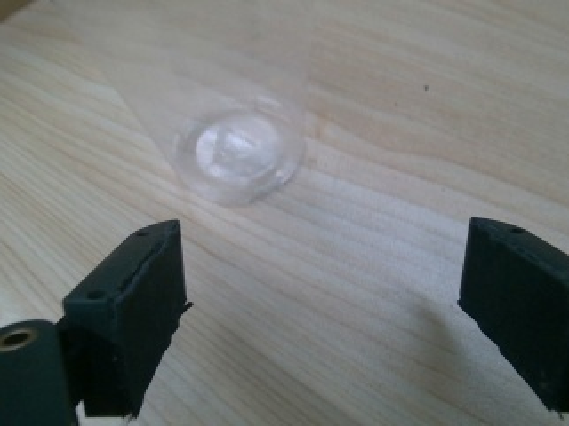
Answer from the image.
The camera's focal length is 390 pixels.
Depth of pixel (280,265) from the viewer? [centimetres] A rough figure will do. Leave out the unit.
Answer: 12
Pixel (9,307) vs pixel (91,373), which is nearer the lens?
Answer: pixel (91,373)
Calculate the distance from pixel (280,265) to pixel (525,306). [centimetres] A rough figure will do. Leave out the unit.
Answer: 7
